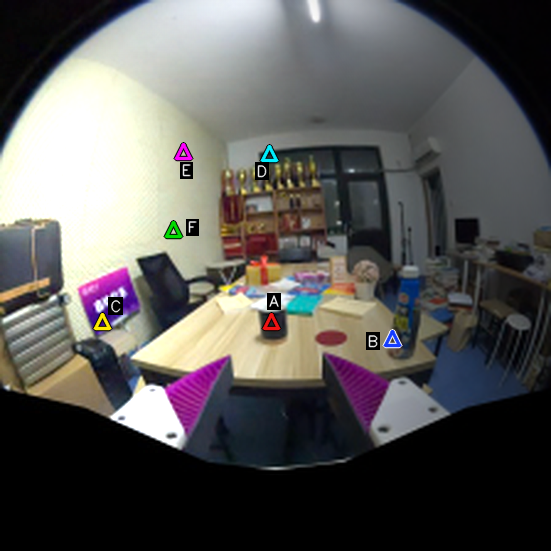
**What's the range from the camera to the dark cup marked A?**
0.58 metres.

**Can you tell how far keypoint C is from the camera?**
1.22 metres.

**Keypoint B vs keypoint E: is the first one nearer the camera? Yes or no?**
Yes.

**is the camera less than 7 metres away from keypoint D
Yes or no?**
Yes.

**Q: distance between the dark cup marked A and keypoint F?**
2.31 metres.

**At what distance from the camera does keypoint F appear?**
2.40 metres.

